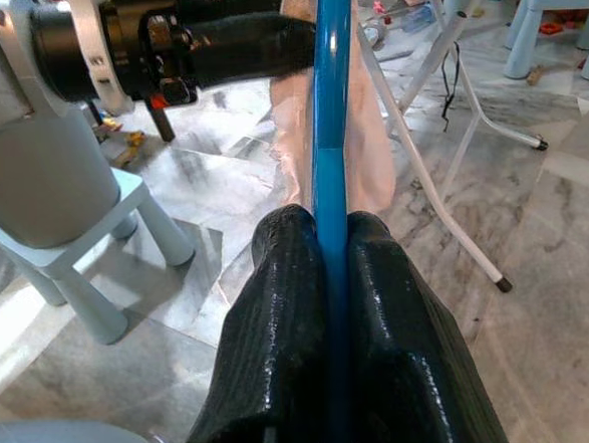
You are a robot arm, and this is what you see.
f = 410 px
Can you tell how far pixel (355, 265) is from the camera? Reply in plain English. Pixel (355, 265) lies at roughly 7.5 cm from the camera.
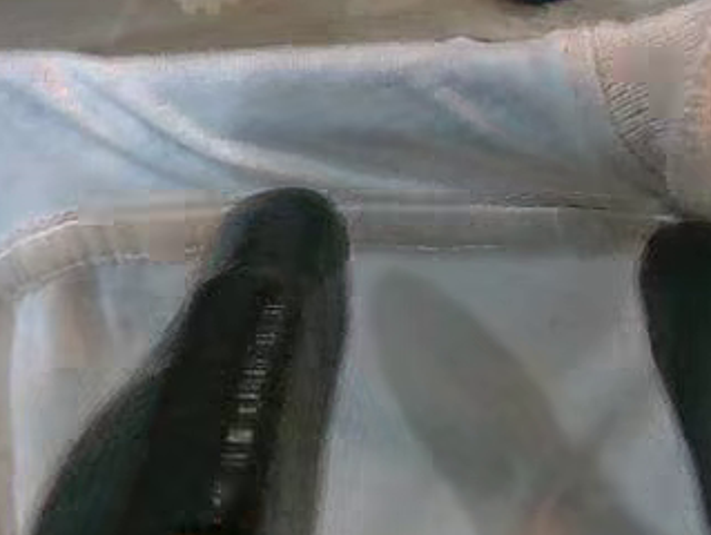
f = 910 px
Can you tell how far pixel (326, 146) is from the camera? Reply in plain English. Pixel (326, 146) lies at roughly 11.2 cm from the camera.
